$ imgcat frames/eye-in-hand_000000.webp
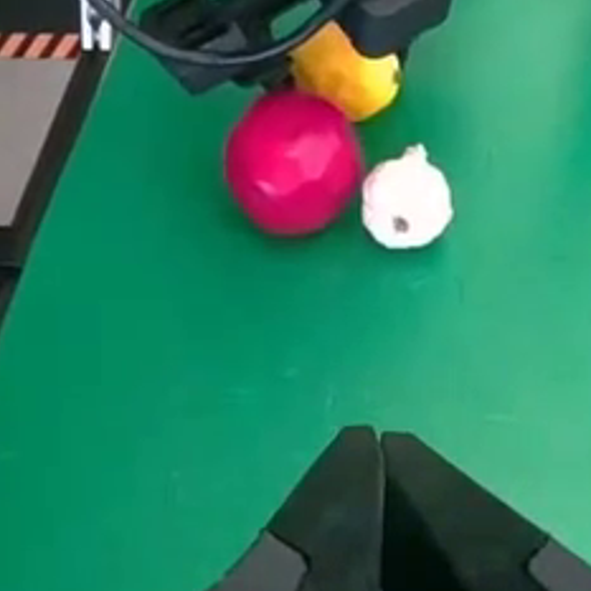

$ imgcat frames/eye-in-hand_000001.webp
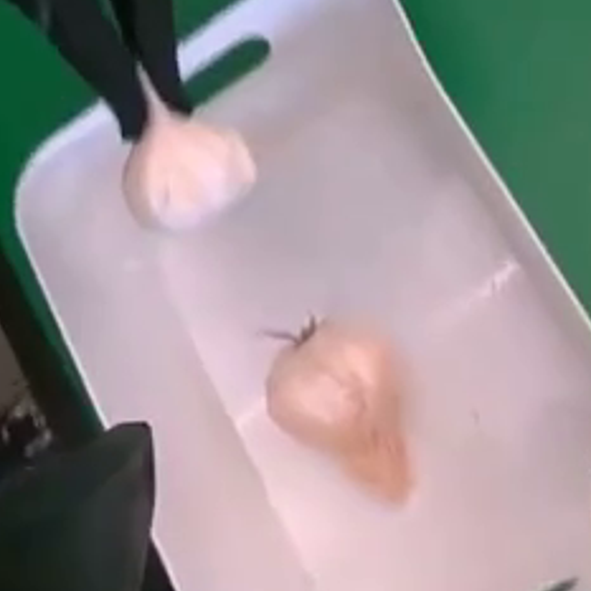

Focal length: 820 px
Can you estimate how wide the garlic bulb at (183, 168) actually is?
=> 0.028 m
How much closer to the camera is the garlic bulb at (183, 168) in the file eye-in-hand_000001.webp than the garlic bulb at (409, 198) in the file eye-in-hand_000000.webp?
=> 0.183 m
